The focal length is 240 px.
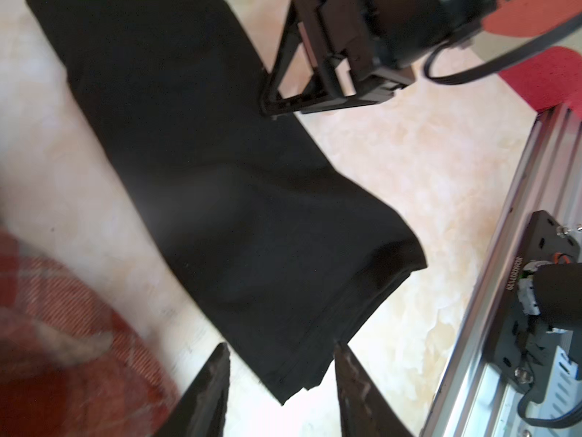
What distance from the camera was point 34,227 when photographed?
6.74 inches

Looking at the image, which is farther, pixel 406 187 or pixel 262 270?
pixel 406 187

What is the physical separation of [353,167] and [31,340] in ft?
0.887

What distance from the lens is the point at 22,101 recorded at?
0.185m

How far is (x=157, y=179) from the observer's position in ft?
0.636

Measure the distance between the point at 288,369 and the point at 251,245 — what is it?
98 mm

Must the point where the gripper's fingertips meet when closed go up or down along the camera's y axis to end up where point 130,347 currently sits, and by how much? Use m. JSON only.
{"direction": "down", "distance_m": 0.026}

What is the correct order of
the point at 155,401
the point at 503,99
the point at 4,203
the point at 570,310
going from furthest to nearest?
the point at 503,99 → the point at 570,310 → the point at 4,203 → the point at 155,401

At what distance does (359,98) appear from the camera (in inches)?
5.95

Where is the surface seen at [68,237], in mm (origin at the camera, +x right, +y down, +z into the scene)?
(-166, 13, 176)

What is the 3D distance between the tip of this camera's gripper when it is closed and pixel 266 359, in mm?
115

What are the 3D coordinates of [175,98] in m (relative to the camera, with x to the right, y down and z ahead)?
(-0.103, -0.099, 0.212)

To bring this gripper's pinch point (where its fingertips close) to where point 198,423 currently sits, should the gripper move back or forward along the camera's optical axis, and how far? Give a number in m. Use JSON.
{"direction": "back", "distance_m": 0.035}

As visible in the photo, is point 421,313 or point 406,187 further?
point 406,187

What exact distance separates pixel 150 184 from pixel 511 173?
1.396 ft

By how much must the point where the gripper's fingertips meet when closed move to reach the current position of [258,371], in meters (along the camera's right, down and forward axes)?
(-0.023, 0.063, 0.097)

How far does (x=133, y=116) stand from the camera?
199mm

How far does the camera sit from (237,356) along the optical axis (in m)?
0.192

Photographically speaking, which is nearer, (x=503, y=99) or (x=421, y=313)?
(x=421, y=313)

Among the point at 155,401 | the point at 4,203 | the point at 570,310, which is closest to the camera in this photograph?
the point at 155,401

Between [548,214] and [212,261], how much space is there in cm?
40.7

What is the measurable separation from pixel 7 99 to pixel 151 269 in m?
0.169

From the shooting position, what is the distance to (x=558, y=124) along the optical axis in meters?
0.388

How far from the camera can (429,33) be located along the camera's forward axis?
0.408 ft

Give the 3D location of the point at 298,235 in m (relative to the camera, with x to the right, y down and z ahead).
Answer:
(0.006, 0.013, 0.217)

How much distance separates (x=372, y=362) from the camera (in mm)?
222

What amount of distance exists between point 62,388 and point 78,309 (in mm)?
39
